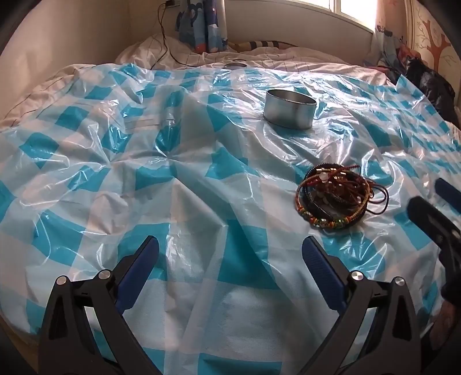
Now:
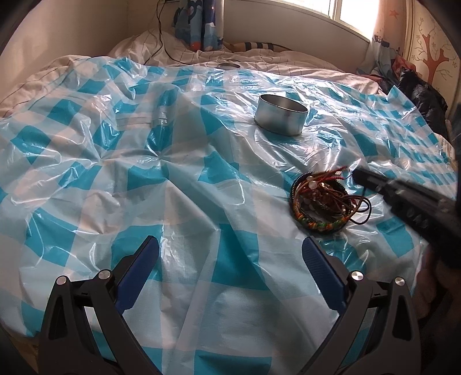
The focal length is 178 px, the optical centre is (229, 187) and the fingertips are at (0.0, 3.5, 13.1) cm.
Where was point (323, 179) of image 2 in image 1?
[337, 171]
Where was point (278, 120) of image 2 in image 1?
[287, 113]
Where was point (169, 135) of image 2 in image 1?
[177, 135]
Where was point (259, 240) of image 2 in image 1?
[269, 235]
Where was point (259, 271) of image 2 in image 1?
[268, 269]
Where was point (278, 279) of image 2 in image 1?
[289, 277]
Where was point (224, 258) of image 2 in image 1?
[232, 255]
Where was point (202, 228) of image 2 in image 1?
[209, 224]
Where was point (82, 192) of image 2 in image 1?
[91, 194]
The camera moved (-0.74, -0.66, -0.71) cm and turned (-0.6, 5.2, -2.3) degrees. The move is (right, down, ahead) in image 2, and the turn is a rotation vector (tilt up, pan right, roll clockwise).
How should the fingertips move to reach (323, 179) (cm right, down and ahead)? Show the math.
Match in image 1: (337, 171)
Lens distortion: too large to triangulate
Depth ≈ 19.1 cm
Right of the camera ≈ 11.3 cm
Down from the camera ≈ -1.0 cm
From the fingertips = (right, down, depth) - fingertips = (11.3, -1.0, 19.1) - (0.0, 3.5, 13.1) = (11.3, -4.5, 6.0) cm
Is that point where the fingertips would close? no
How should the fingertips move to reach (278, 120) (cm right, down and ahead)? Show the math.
Match in image 1: (287, 113)
Lens distortion: too large to triangulate
Depth ≈ 28.5 cm
Right of the camera ≈ 8.6 cm
Down from the camera ≈ -11.7 cm
From the fingertips = (right, down, depth) - fingertips = (8.6, -11.7, 28.5) - (0.0, 3.5, 13.1) = (8.6, -15.2, 15.4) cm
Is that point where the fingertips would close? no
